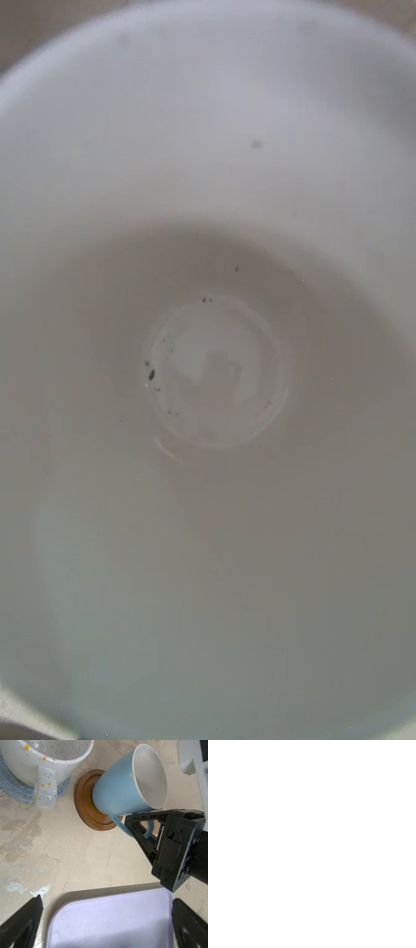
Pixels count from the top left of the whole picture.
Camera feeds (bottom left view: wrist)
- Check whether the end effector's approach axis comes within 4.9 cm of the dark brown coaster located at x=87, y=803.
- Yes.
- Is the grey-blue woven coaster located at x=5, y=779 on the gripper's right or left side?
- Left.
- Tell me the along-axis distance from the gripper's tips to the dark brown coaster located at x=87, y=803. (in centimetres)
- 17.4 cm.
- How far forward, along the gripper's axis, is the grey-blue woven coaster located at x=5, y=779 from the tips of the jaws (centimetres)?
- 13.1 cm.
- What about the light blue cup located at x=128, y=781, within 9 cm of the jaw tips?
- No.
